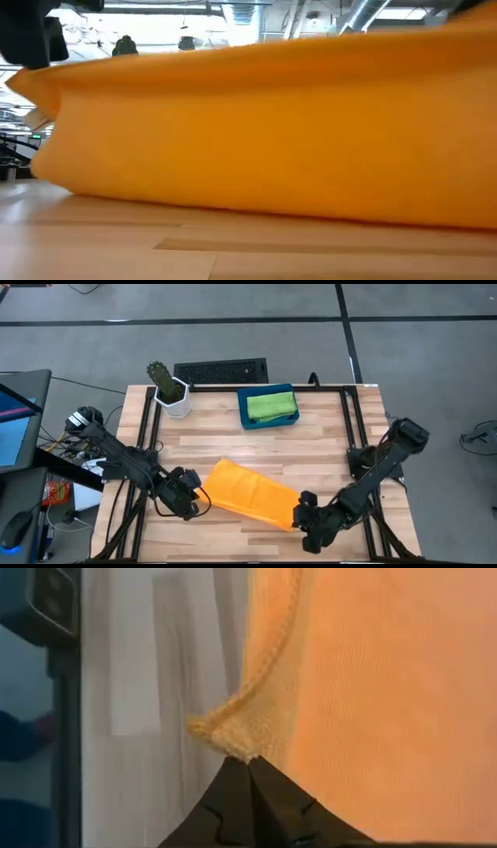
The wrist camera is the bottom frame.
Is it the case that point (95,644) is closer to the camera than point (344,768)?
no
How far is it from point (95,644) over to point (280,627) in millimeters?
130 mm
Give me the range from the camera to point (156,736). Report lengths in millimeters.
229 mm
